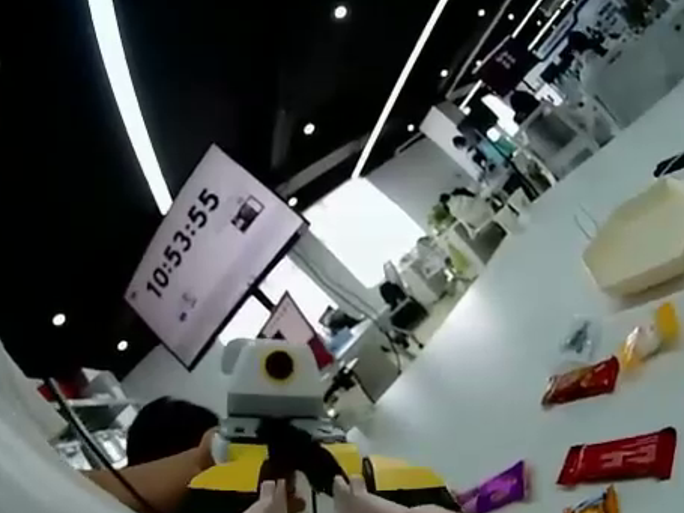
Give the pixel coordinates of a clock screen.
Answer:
(214, 253)

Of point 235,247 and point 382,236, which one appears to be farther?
point 382,236

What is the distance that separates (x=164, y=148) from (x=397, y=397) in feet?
9.264

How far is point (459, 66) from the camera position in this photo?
504.4cm

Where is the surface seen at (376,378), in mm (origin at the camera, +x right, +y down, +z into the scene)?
(304, 1017, 2532)

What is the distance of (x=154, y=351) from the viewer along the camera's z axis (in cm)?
397.8

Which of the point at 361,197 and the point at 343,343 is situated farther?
the point at 361,197

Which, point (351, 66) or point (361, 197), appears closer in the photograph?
point (351, 66)

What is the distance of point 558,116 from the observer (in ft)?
4.887

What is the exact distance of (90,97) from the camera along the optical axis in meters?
1.454

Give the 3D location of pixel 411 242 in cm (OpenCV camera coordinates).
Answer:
(120.1, -25.4, 546.3)

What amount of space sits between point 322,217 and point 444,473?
5399 millimetres

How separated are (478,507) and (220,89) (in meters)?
3.071

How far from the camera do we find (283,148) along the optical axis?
3.936 meters

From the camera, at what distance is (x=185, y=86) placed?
2.109 metres

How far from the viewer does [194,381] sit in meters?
3.851

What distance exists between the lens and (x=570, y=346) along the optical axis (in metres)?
0.270

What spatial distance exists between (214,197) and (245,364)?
2.192 feet
